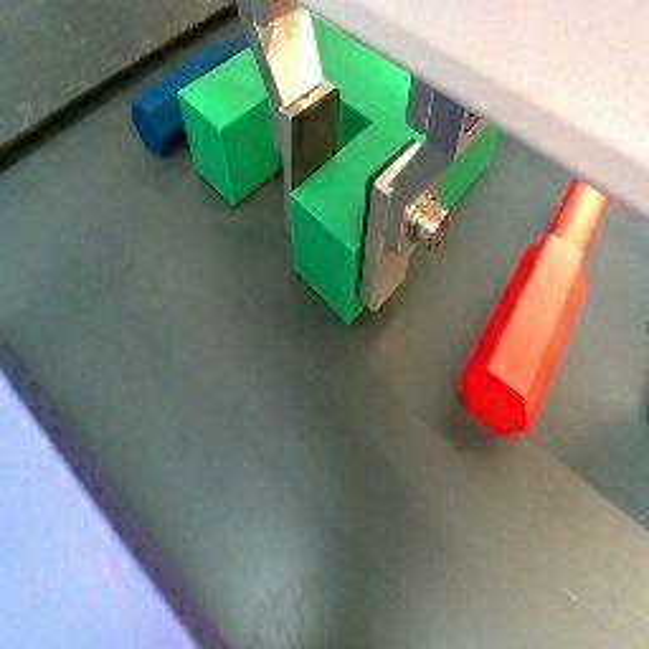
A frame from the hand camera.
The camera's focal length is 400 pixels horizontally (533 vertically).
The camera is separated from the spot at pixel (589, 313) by 149 mm.
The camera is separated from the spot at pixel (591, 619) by 104 mm.
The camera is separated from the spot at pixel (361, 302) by 147 mm.
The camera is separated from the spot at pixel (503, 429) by 123 mm.
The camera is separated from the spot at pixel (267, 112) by 188 mm.
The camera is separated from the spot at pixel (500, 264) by 161 mm.
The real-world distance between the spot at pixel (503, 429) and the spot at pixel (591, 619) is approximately 42 mm.
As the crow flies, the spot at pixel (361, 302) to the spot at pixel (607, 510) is 89 mm.
